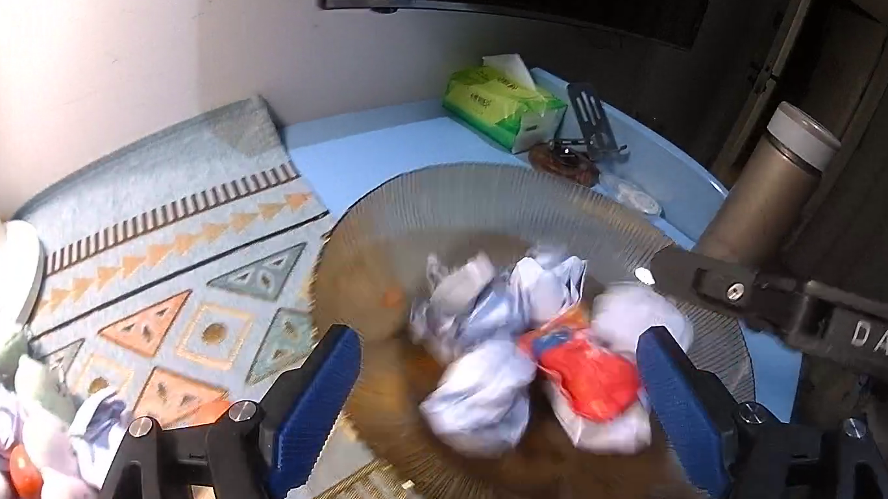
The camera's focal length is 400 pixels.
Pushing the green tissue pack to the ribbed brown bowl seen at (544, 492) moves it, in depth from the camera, closer
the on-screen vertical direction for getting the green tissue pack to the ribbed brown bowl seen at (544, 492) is down
